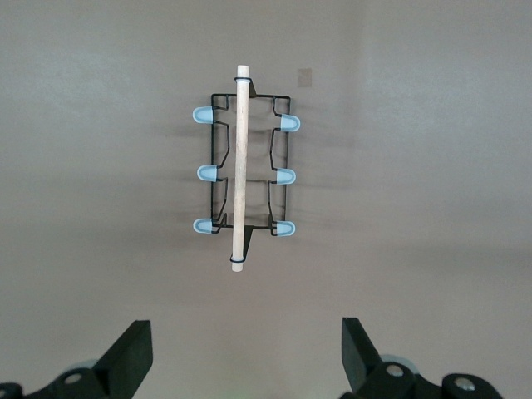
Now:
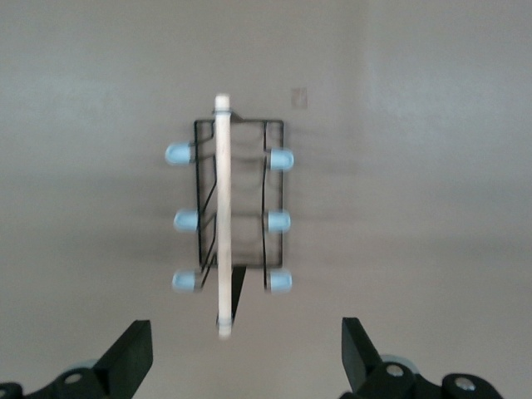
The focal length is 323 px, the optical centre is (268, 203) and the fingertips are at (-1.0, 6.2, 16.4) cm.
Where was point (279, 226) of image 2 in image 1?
[285, 180]
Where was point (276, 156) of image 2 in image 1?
[285, 119]
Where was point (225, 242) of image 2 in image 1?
[241, 190]
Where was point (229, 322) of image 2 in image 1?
[241, 260]
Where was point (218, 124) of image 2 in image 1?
[239, 88]
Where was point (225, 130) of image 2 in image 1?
[245, 94]
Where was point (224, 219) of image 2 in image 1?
[241, 170]
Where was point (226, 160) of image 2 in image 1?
[245, 120]
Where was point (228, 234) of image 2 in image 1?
[244, 183]
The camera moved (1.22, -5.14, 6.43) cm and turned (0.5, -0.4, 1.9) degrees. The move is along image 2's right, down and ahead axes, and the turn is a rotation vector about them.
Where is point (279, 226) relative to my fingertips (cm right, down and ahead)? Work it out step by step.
Match in image 1: (285, 180)
Lens distortion: small
With the camera's turn undone = (285, 180) rotated by (-0.5, 0.4, -1.9) degrees = (287, 182)
Parallax in y = 182 - 226 = -44 px
Pixels from centre = 182 - 203 = -21 px
Depth = (focal length * move down - pixels from centre * move ahead) / parallax = (323 * (-5.14) - (-21) * 6.43) / (-44) = (-1660.22 - (-135.03)) / (-44) = -1525.19 / (-44) = 34.7 cm
Right of the camera = (x - centre x) * depth / focal length = (279 - 268) * 34.7 / 323 = 1.2 cm
Down from the camera = (y - centre y) * depth / focal length = (226 - 203) * 34.7 / 323 = 2.5 cm
From the fingertips = (right, down, depth) - fingertips = (1.2, 2.5, 34.7) - (-1.0, 6.2, 16.4) = (2.2, -3.7, 18.3) cm
Between the fingers? no
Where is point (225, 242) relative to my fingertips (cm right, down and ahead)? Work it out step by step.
Match in image 1: (241, 190)
Lens distortion: small
With the camera's turn undone = (241, 190) rotated by (-0.5, 0.4, -1.9) degrees = (243, 194)
Parallax in y = 194 - 242 = -48 px
Pixels from centre = 194 - 203 = -9 px
Depth = (focal length * move down - pixels from centre * move ahead) / parallax = (323 * (-5.14) - (-9) * 6.43) / (-48) = (-1660.22 - (-57.87)) / (-48) = -1602.35 / (-48) = 33.4 cm
Right of the camera = (x - centre x) * depth / focal length = (225 - 268) * 33.4 / 323 = -4.4 cm
Down from the camera = (y - centre y) * depth / focal length = (242 - 203) * 33.4 / 323 = 4.0 cm
From the fingertips = (right, down, depth) - fingertips = (-4.4, 4.0, 33.4) - (-1.0, 6.2, 16.4) = (-3.4, -2.2, 17.0) cm
Between the fingers? no
